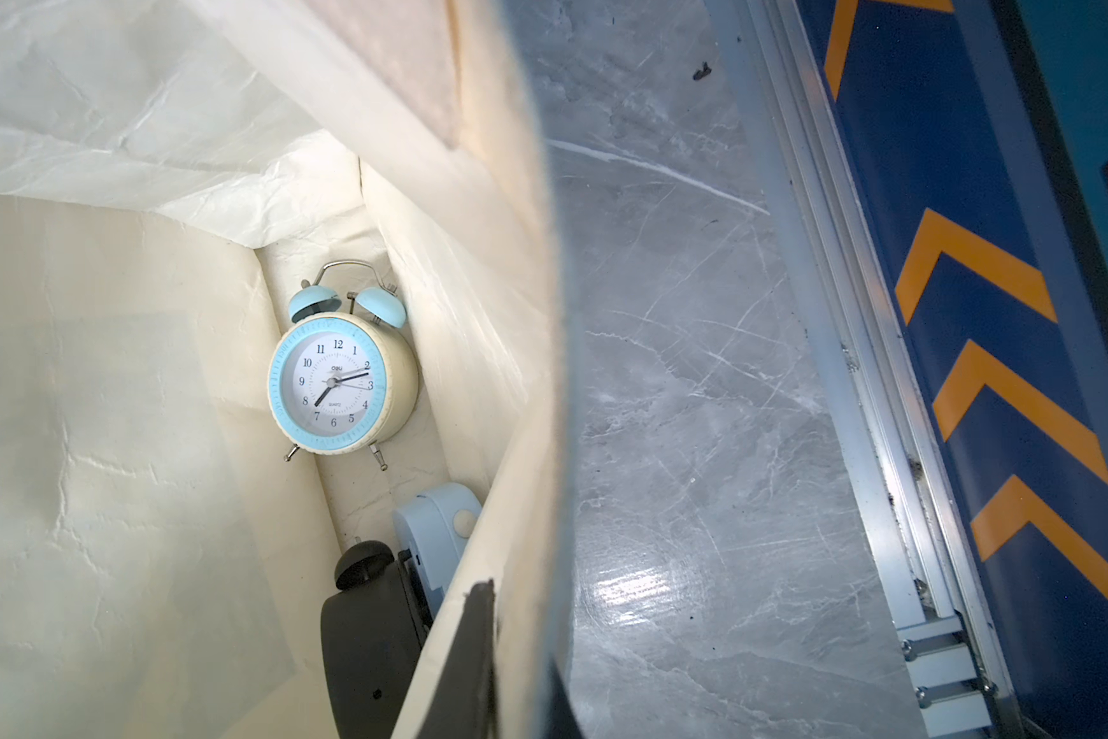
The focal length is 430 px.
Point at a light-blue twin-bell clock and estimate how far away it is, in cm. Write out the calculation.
Position in the image: (344, 373)
Endpoints: (274, 354), (417, 370)
Size in pixels = sqrt((417 - 274)^2 + (370 - 354)^2) = 144 px
Actual size: about 9.1 cm
Depth = focal length * actual size / size in pixels = 430 * 9.1 / 144 = 27.2 cm
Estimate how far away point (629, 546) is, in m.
0.299
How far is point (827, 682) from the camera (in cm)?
28.5
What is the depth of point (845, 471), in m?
0.285
